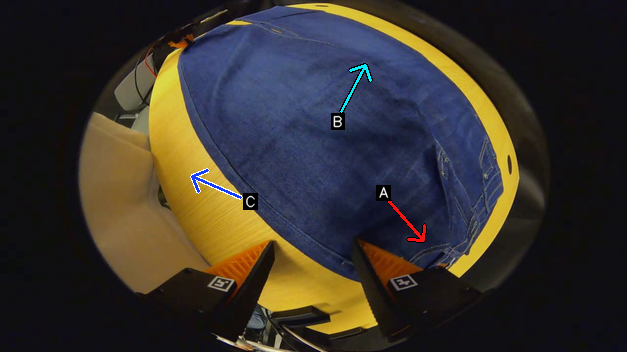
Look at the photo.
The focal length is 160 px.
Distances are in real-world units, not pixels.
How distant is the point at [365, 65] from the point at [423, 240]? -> around 22.2 cm
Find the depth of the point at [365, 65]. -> around 12.4 cm
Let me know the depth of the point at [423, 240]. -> around 12.1 cm
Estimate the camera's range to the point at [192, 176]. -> around 12.8 cm
